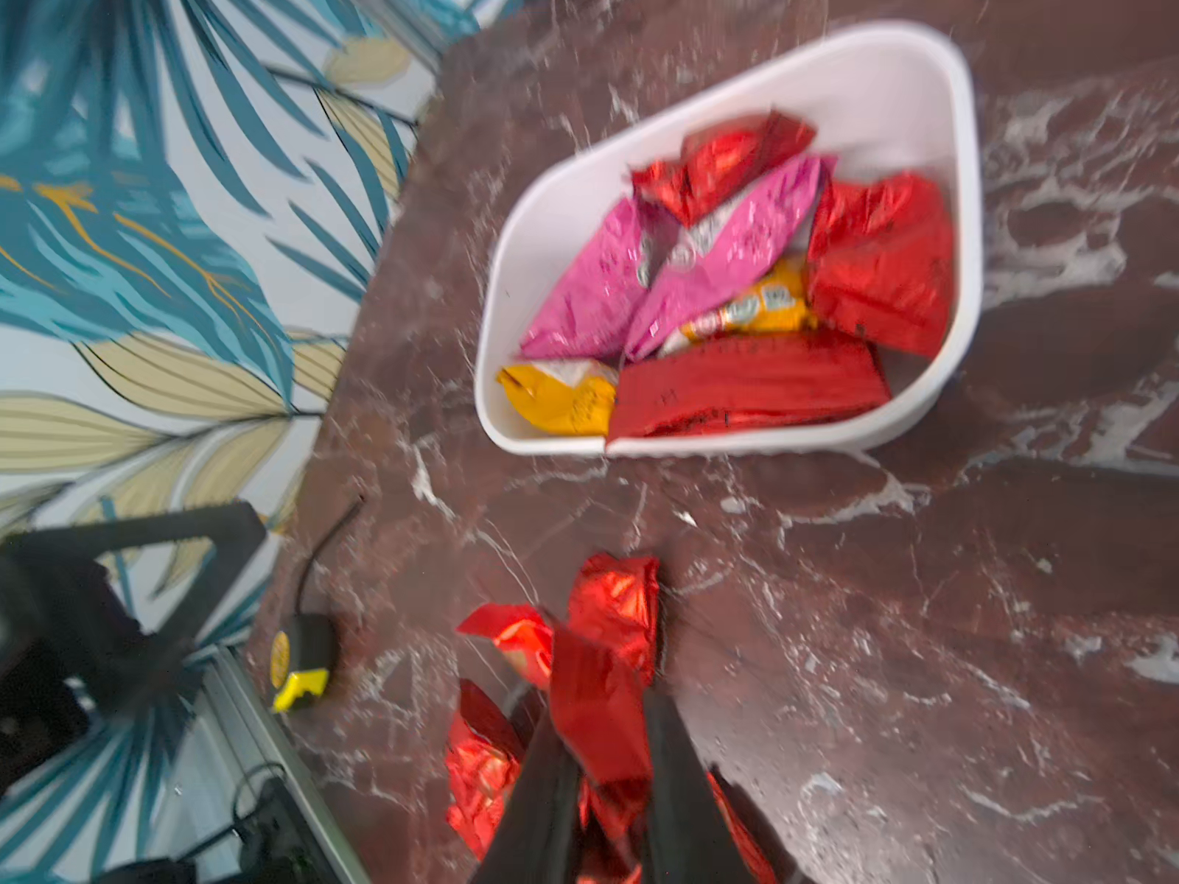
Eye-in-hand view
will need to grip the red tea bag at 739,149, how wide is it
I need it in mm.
31 mm

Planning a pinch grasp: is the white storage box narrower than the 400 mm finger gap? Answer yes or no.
Yes

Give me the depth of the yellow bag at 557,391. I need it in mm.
281 mm

